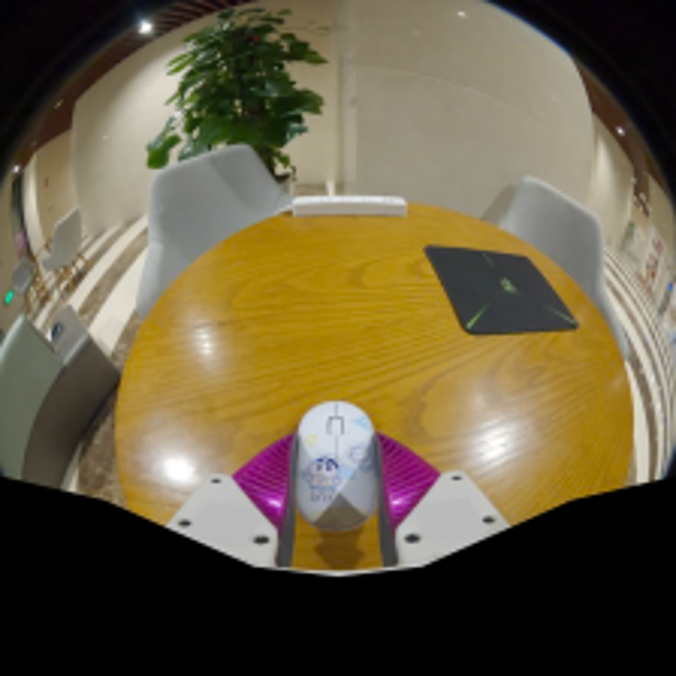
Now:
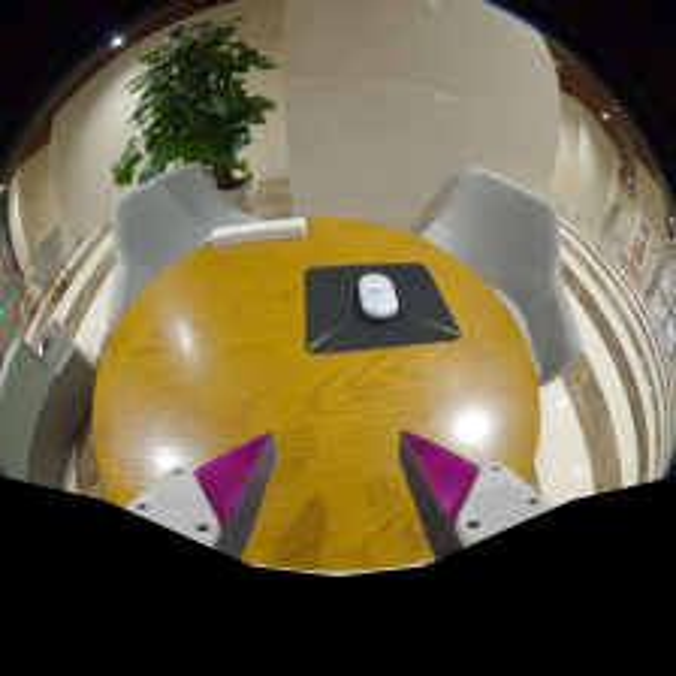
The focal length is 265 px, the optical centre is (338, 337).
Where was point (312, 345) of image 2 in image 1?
[468, 325]
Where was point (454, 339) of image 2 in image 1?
[575, 328]
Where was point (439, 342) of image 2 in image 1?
[567, 330]
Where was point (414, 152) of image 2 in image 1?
[477, 156]
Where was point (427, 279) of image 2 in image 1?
[535, 271]
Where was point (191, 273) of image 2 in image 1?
[272, 239]
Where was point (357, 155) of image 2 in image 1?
[425, 152]
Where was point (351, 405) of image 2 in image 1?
[526, 392]
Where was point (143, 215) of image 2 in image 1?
[184, 193]
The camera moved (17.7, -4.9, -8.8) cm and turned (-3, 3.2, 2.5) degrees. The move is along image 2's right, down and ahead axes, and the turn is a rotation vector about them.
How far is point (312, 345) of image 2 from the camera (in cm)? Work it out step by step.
In image 1: (468, 325)
Lens distortion: too large to triangulate
Depth ~ 38.9 cm
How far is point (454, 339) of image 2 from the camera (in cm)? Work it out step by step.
In image 1: (575, 328)
Lens distortion: too large to triangulate
Depth ~ 39.8 cm
